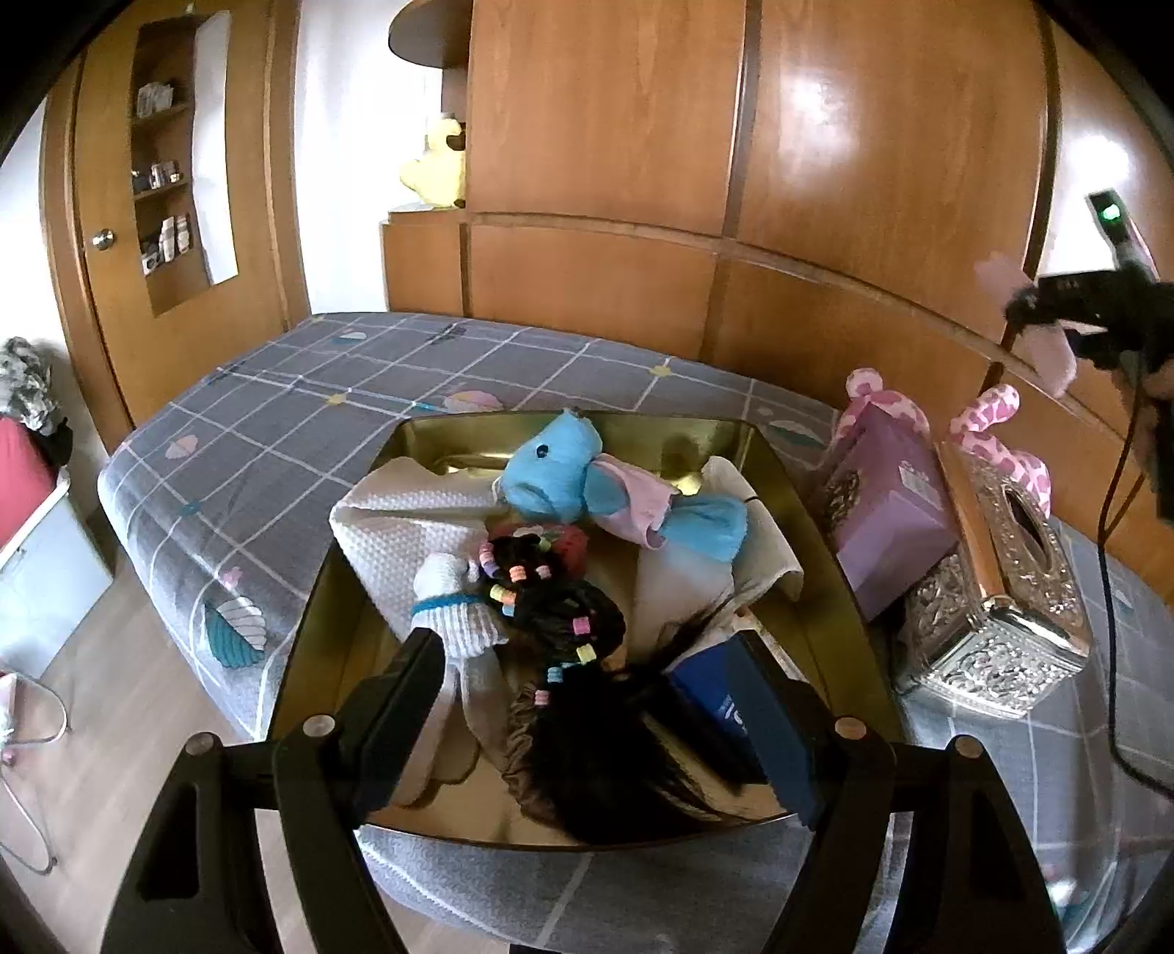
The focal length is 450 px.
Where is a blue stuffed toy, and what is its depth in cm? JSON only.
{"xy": [560, 475], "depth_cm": 26.1}
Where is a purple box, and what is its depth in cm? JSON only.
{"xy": [886, 501], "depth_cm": 20.2}
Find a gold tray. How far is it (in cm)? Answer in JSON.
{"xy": [340, 647], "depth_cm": 21.4}
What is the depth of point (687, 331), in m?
0.550
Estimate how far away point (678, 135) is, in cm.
38.7
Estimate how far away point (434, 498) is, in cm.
26.8
